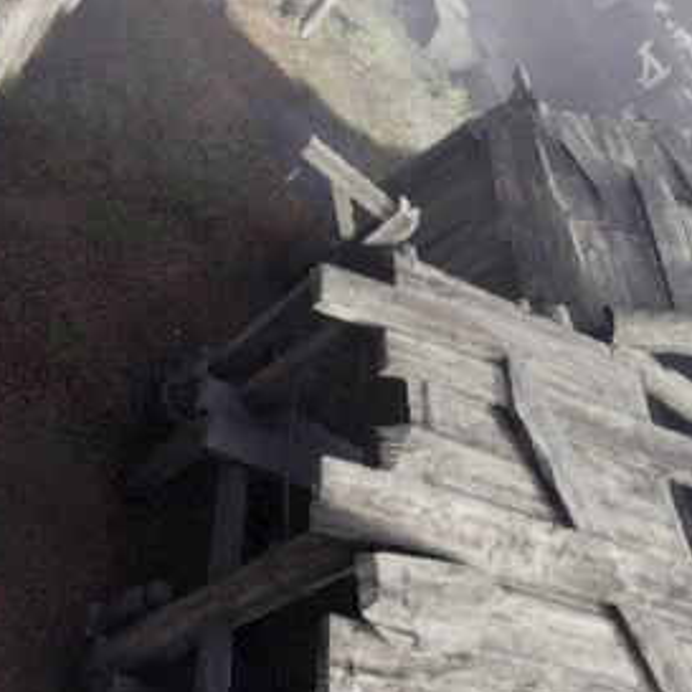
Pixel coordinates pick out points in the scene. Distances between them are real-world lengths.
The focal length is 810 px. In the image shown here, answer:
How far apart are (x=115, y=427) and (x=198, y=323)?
2.70m

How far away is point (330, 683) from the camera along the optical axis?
4491 millimetres

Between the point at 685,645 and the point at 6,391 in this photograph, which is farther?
the point at 6,391

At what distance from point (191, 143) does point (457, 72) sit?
14391 mm

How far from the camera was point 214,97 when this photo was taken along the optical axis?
15971 mm

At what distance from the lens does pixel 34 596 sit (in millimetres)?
8933

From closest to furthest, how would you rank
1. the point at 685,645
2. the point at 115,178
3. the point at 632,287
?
1. the point at 685,645
2. the point at 632,287
3. the point at 115,178

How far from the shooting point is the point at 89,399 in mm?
10679

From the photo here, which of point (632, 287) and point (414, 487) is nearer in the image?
point (414, 487)

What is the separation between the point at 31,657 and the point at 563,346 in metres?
6.26

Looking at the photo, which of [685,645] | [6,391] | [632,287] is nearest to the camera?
[685,645]

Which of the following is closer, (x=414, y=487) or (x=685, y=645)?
(x=414, y=487)

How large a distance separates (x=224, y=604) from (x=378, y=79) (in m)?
17.9

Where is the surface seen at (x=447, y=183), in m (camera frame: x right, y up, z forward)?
(1.54, 2.51, 12.24)

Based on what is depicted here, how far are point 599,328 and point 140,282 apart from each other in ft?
23.1

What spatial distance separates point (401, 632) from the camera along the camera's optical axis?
15.0 feet

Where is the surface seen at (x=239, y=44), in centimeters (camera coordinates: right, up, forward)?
(-243, 688, 1783)

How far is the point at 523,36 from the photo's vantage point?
34811mm

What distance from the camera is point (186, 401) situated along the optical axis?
36.1ft

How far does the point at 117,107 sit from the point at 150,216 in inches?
82.1

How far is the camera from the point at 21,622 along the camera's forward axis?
28.6ft

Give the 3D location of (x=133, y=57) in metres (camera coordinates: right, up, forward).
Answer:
(-4.02, 5.47, 14.78)

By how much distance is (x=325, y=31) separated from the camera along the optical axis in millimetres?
21581
